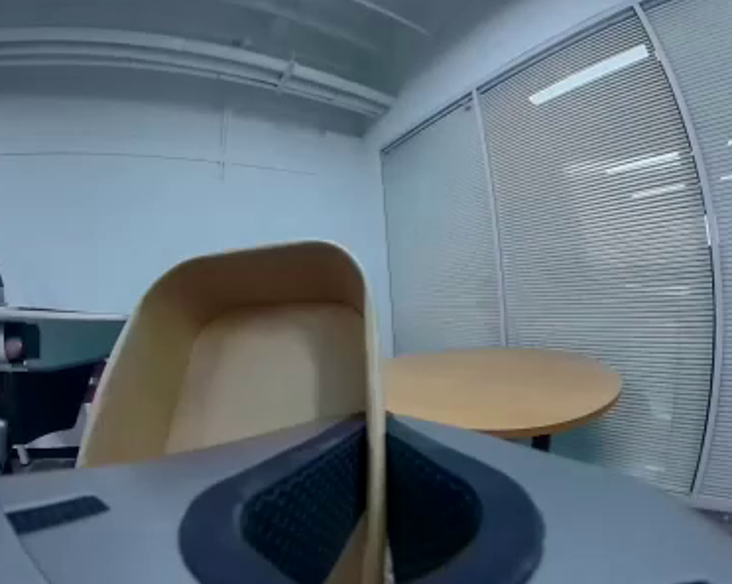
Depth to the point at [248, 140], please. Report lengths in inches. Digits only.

90.5

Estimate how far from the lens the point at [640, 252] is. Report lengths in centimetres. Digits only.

101.7

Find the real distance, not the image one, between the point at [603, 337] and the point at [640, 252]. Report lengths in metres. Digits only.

0.438

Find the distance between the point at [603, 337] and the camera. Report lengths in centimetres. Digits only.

118.9

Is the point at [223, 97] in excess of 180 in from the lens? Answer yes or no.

no

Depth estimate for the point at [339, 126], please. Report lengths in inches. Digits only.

107.1

